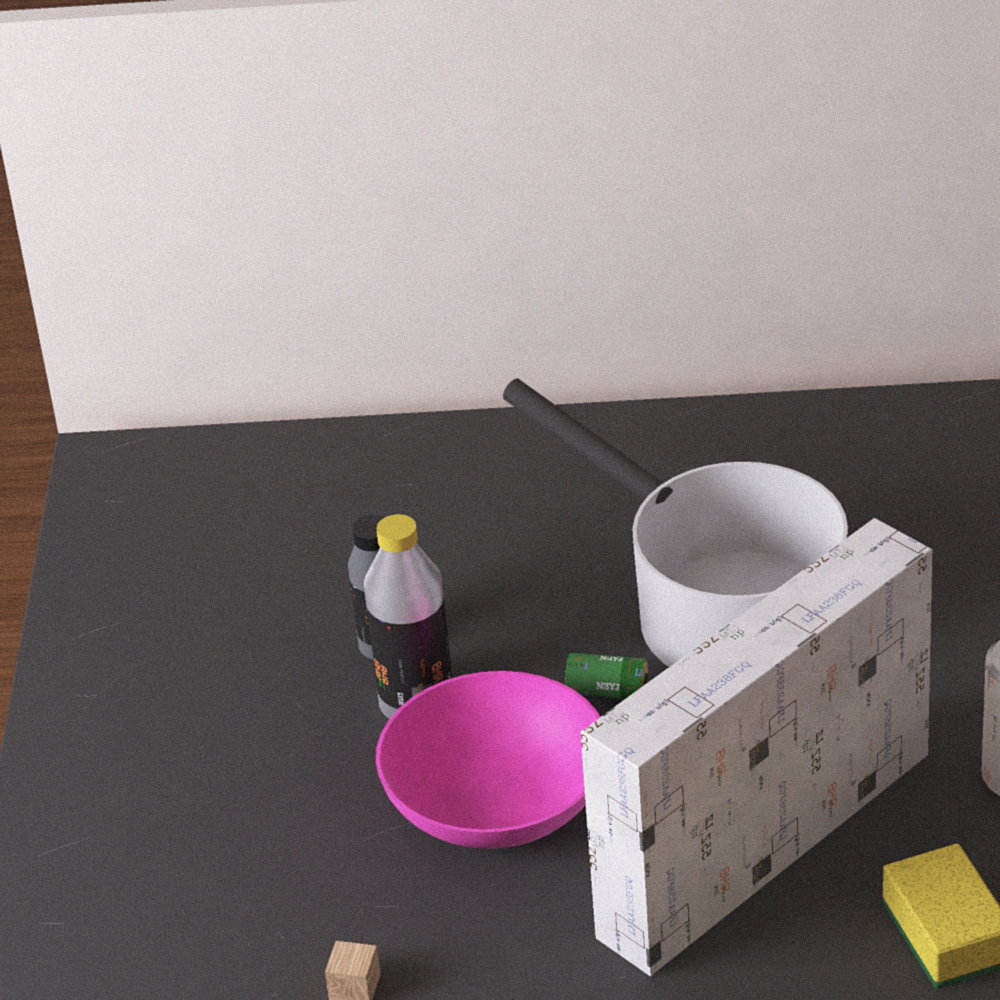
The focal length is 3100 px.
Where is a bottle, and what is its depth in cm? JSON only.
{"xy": [405, 616], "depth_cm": 237.9}
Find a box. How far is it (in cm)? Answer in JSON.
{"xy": [758, 744], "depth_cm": 219.5}
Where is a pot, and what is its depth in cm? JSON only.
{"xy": [704, 531], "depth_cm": 256.2}
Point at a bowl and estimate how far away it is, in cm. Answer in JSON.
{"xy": [487, 758], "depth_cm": 240.6}
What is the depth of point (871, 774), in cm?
233.1
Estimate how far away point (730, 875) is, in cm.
224.5
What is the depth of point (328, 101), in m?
2.63
